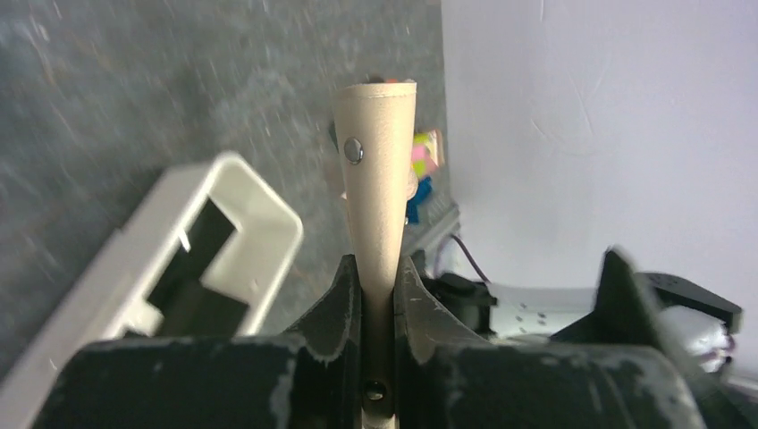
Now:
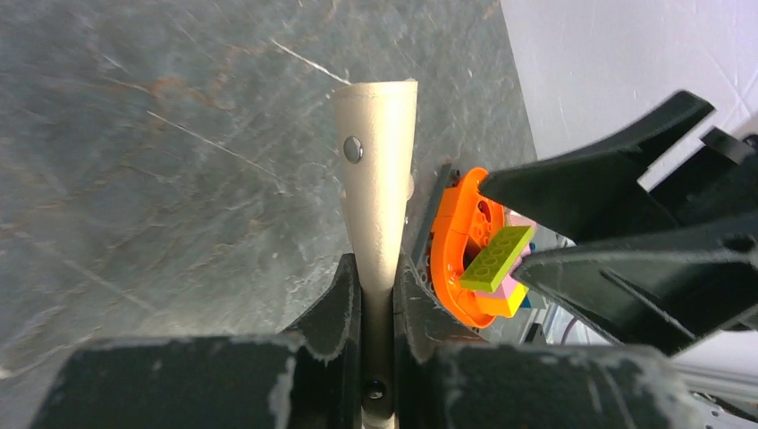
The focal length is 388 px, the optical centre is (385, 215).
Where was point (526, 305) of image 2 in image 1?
[415, 218]
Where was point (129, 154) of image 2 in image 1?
out of view
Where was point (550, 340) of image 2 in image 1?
[430, 270]
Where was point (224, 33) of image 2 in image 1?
out of view
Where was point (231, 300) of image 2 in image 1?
[217, 47]
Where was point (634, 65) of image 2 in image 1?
[523, 69]
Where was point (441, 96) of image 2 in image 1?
[382, 29]
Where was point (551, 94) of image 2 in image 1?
[465, 81]
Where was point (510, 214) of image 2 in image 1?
[416, 134]
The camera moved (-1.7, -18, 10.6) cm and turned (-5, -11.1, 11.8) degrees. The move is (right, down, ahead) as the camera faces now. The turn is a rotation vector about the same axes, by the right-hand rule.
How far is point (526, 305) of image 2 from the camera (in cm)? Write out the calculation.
Match in image 1: (415, 218)
Lens distortion: small
With the camera's turn undone = (415, 218) rotated by (5, 11.1, -11.8) degrees = (489, 169)
Shift in y = 169 − 305 = -136 px
Pixels from centre = 169 − 215 = -46 px
Depth = (focal length × move down − pixels from centre × move ahead) / shift = (388 × (-18) − (-46) × 10.6) / (-136) = (-6984 − (-487.6)) / (-136) = -6496.4 / (-136) = 47.8 cm
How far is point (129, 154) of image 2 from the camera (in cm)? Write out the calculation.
Match in image 1: out of view, so can't triangulate
Depth ≈ 17.1 cm
